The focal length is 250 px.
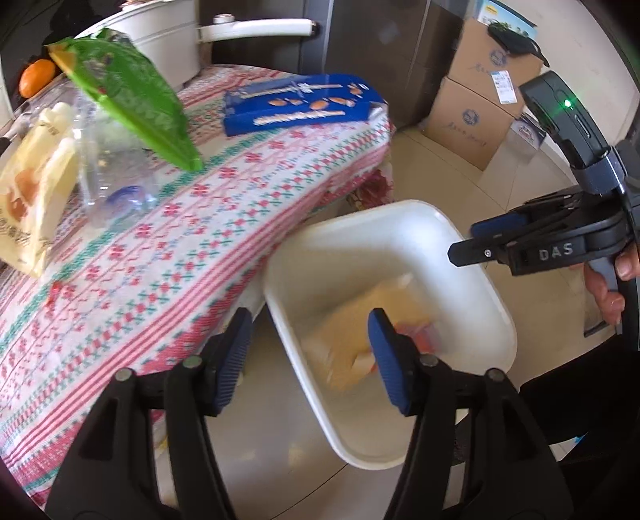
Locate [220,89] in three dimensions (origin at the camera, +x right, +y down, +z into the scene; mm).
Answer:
(-135, -248, 296)

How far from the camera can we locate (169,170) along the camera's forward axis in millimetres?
193

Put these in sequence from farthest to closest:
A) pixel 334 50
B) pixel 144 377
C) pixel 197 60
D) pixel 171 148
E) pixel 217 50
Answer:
pixel 217 50, pixel 334 50, pixel 197 60, pixel 171 148, pixel 144 377

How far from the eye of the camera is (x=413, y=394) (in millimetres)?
64

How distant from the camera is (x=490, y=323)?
212 millimetres

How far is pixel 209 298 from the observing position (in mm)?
135

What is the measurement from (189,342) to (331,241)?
0.541 feet

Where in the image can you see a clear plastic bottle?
(107, 168)

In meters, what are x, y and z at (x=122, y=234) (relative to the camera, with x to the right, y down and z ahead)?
(-0.147, -0.014, 0.153)

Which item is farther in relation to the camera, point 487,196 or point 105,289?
point 487,196

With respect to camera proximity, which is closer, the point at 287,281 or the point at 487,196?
the point at 287,281

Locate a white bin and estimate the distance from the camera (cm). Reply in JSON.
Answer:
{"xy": [460, 300], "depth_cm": 25.6}

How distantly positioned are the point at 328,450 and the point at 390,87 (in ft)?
2.88

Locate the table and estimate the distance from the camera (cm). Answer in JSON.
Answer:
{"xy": [199, 223], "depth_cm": 16.3}

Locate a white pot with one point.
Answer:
(168, 36)

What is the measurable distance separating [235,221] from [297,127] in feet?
0.45

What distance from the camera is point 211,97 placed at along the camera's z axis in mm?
280

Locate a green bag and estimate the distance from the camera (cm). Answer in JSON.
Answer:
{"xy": [132, 95], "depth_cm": 13.4}

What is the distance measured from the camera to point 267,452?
305 mm

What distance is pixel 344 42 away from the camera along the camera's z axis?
0.35 meters

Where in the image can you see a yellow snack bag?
(31, 192)

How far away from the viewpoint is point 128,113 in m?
0.12
